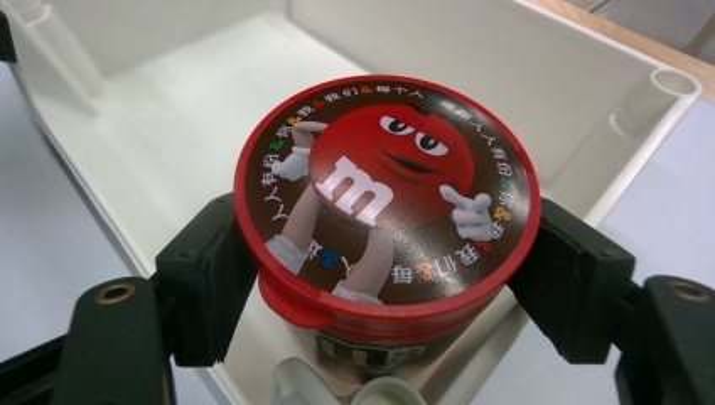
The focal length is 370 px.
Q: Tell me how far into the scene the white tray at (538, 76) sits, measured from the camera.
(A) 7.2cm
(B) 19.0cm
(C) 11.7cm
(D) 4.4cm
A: B
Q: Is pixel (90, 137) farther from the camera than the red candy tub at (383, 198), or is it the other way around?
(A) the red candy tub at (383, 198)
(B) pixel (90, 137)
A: B
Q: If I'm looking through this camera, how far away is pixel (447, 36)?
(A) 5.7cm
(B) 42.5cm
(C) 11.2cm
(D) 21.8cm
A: D
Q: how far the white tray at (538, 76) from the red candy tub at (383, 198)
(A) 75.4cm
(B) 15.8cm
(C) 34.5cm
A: B
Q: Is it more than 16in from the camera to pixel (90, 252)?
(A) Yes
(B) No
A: B
